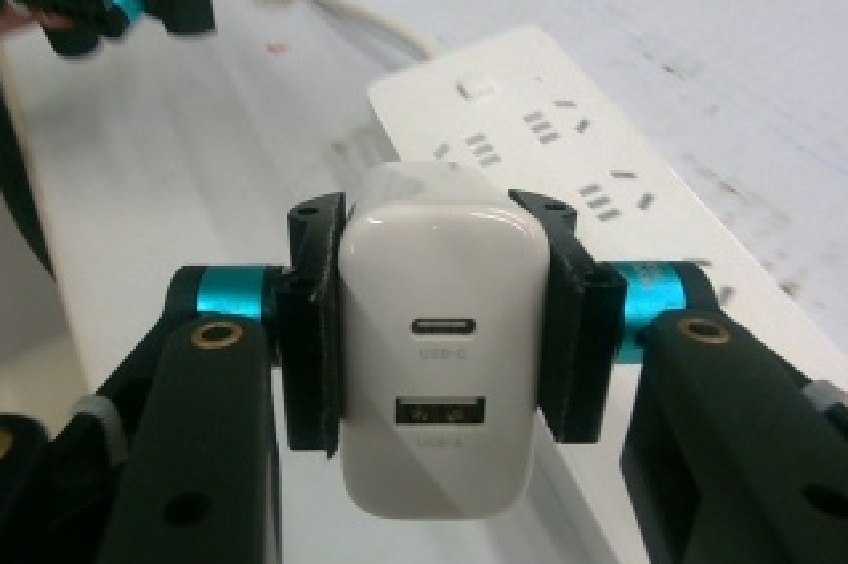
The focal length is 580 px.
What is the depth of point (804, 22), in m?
0.278
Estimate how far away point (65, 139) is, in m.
0.316
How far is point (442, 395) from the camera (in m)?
0.097
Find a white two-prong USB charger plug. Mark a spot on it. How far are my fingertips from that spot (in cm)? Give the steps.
Where the fingertips would meet: pixel (425, 307), depth ≈ 11.2 cm
White two-prong USB charger plug: pixel (442, 355), depth ≈ 9.5 cm
Ahead = object depth − fingertip depth = 9.5 − 11.2 = -1.7 cm
Right of the fingertips ≈ 0.2 cm
Down from the fingertips ≈ 0.7 cm
Total distance = √(ahead² + right² + down²) = √((-1.7)² + 0.2² + 0.7²) = 1.8 cm
